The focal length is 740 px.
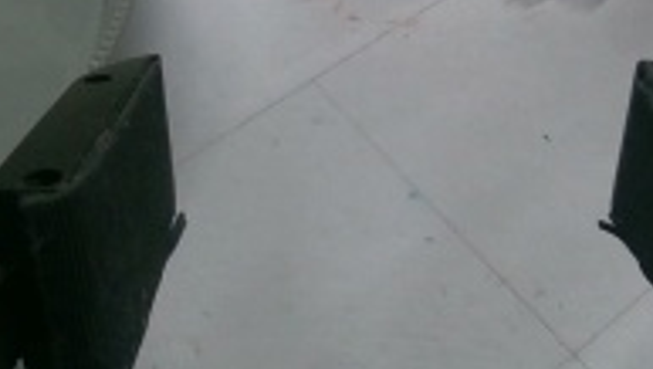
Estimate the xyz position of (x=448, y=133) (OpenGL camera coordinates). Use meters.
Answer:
(0.030, 0.013, -0.181)

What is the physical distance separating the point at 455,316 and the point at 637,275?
41mm

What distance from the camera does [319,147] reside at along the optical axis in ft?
0.60

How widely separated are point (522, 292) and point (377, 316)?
1.27 inches

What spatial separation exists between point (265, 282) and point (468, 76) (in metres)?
0.07

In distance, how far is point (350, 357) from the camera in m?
0.15

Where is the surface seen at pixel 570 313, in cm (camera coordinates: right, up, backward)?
(5.2, -2.8, -15.6)

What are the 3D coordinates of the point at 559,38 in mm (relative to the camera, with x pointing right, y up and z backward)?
(62, 39, -193)

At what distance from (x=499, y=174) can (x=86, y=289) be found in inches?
4.57

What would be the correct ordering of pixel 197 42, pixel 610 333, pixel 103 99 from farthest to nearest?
pixel 197 42, pixel 610 333, pixel 103 99

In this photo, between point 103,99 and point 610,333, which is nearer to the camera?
point 103,99

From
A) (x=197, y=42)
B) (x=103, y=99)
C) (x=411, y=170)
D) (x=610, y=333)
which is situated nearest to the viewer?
(x=103, y=99)

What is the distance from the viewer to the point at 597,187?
170mm

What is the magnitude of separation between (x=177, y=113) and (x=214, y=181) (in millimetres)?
23

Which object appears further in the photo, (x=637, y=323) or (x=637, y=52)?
(x=637, y=52)

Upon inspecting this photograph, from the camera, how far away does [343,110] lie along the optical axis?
0.19 metres

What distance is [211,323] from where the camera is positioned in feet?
0.53

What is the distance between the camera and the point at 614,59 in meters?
0.19

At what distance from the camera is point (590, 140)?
17.7 centimetres

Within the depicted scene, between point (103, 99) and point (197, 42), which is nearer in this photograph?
point (103, 99)

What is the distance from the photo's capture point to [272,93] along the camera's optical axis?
191mm

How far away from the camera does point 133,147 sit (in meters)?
0.10
